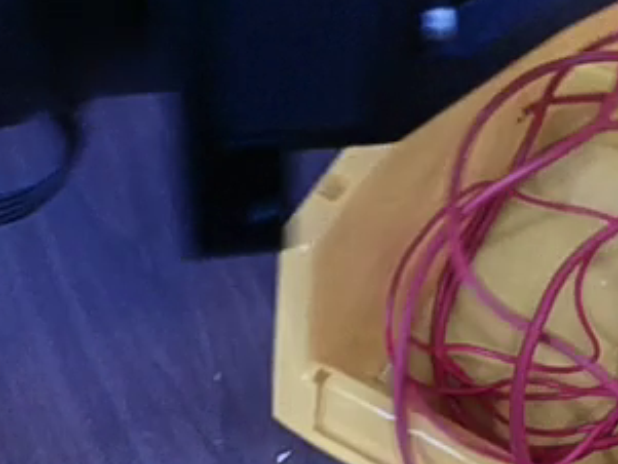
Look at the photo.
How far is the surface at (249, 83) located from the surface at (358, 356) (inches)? 5.2
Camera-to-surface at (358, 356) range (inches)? 7.9
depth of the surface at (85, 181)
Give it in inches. 12.0
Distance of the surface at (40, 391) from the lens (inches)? 10.4
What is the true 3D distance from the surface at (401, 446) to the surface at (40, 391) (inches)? 6.4
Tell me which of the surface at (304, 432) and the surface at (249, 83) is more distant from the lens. surface at (304, 432)
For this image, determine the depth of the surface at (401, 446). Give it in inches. 6.7
